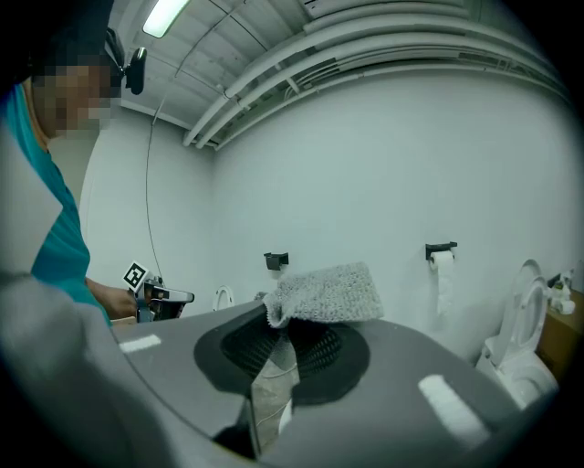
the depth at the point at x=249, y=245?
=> 1.35 metres
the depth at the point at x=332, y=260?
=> 0.93 metres
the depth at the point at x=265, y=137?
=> 1.29 metres
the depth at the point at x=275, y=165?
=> 1.21 metres
